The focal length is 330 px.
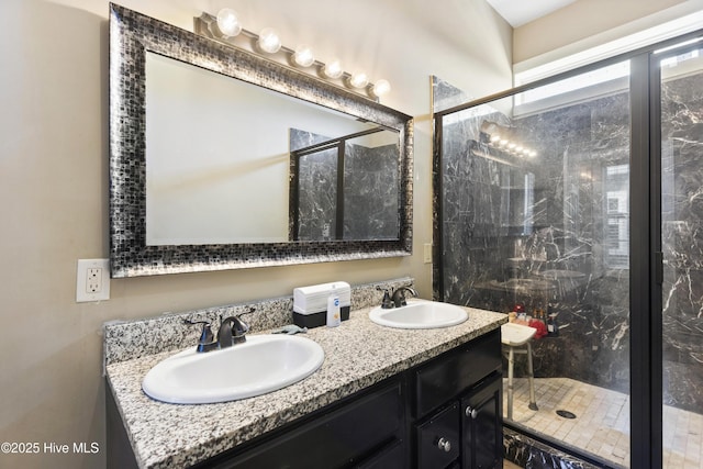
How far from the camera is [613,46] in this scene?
2371 millimetres

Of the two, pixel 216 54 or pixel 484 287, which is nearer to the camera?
pixel 216 54

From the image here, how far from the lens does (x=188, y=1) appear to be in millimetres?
1129

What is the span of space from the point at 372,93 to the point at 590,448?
2.14 m

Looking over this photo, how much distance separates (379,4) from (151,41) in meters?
1.26

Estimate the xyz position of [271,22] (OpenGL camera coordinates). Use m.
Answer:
(-0.32, 0.85, -1.33)

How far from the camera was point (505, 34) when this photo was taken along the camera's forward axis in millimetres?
2766

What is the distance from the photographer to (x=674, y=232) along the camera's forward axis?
62.1 inches

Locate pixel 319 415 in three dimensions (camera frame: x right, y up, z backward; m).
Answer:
(-0.08, -0.44, -0.80)

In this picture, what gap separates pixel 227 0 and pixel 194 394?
130 cm

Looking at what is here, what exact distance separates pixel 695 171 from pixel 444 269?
1.29 meters

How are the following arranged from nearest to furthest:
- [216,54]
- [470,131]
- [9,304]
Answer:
[9,304] → [216,54] → [470,131]

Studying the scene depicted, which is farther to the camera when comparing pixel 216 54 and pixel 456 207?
pixel 456 207

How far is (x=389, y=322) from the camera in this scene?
135cm

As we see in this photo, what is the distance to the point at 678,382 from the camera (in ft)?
5.37

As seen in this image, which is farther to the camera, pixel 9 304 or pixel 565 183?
pixel 565 183

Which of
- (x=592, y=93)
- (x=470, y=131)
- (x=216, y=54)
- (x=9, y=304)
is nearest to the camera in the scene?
(x=9, y=304)

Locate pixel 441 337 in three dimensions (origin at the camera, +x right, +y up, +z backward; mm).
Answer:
(324, -374, -1198)

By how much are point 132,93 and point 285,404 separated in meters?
0.99

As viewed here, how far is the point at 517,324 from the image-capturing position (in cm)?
217

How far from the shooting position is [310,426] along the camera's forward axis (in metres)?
0.77

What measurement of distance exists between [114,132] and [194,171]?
243 mm

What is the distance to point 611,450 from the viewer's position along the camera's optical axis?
1.63 m
